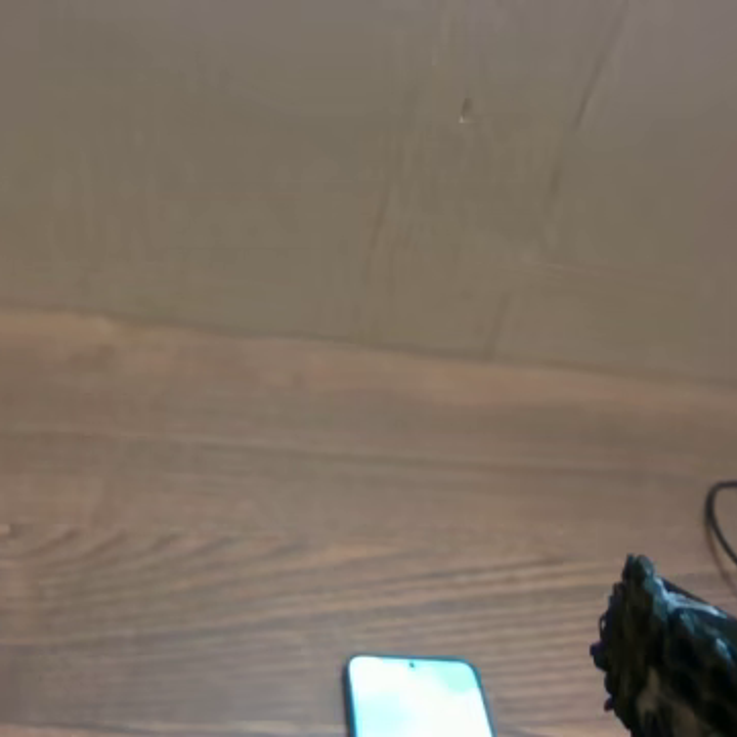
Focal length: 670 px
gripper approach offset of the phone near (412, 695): 17.1 centimetres
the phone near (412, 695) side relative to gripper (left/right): right
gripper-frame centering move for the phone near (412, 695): right: 5.9 centimetres, down: 24.0 centimetres
